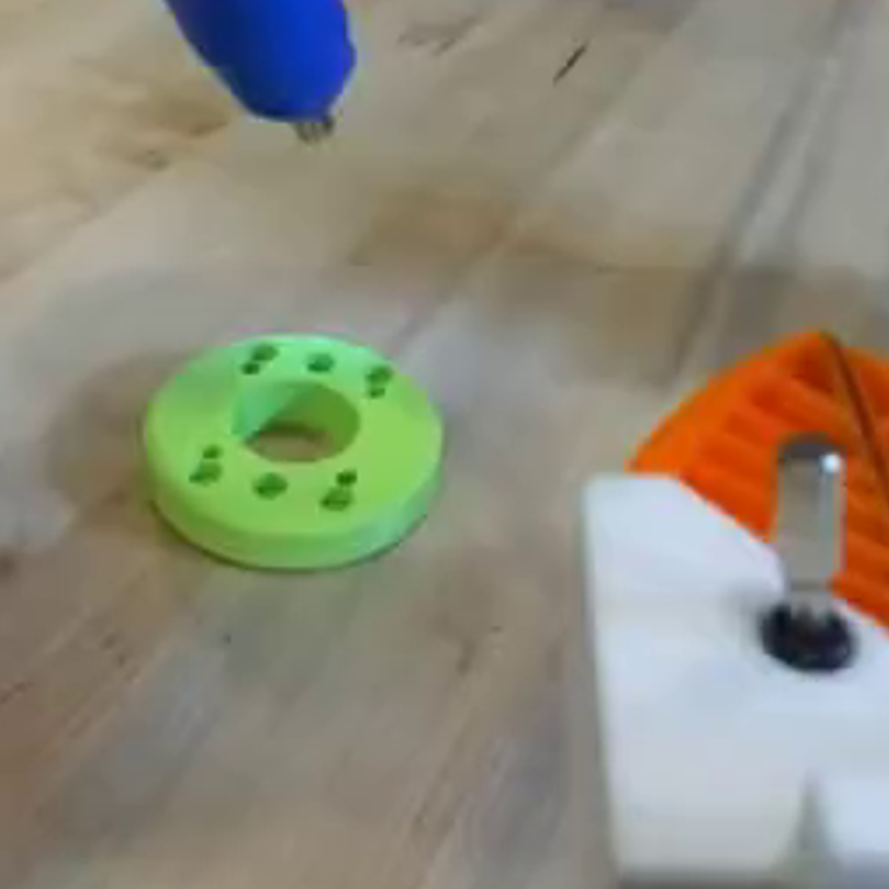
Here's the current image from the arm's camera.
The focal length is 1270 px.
Measured across, the lime-green disc at pixel <295, 432> comes to 85 millimeters.
